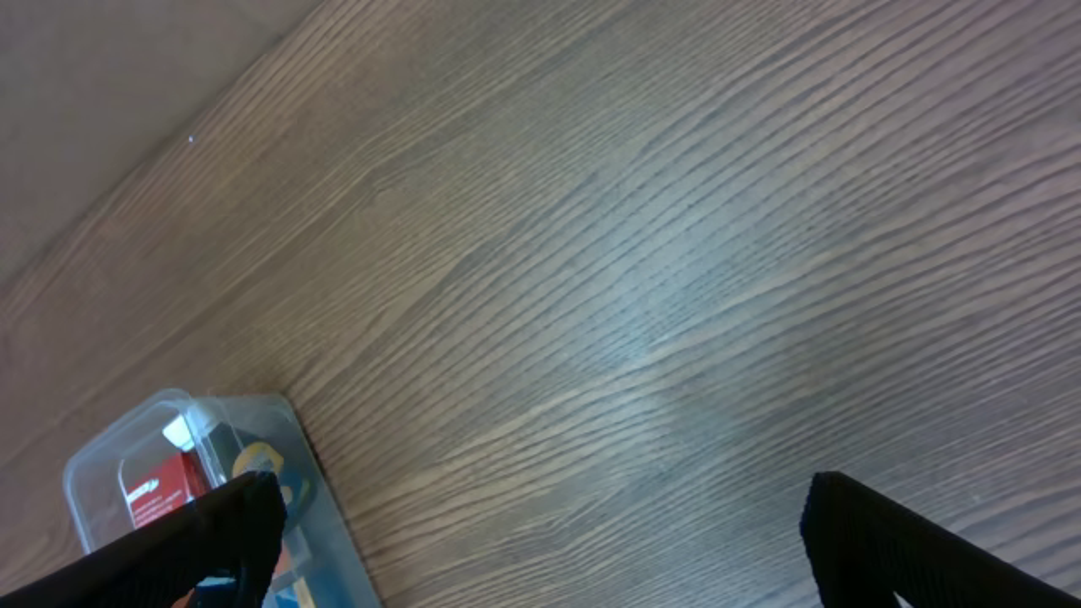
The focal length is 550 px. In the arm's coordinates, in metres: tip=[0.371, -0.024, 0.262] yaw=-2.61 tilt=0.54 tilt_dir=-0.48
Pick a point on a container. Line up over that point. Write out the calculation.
Container: pixel (230, 436)
Where the gripper would land: (663, 366)
Offset right in the picture ≈ -0.292 m
Offset up in the picture ≈ -0.055 m
Picture right, in the arm's axes = (cos(yaw), sin(yaw)) = (cos(-2.61), sin(-2.61)) = (-0.862, -0.507)
Picture up, in the arm's axes = (-sin(yaw), cos(yaw)) = (0.507, -0.862)
Move = offset right × picture right + offset up × picture up = -0.292 × (-0.862, -0.507) + (-0.055) × (0.507, -0.862) = (0.224, 0.195) m
New position = tip + move = (0.371, -0.024) + (0.224, 0.195) = (0.595, 0.171) m
Distance to move = √(0.224² + 0.195²) = 0.297 m
Lined up already (within 0.02 m)? 0.297 ≥ 0.02, so no
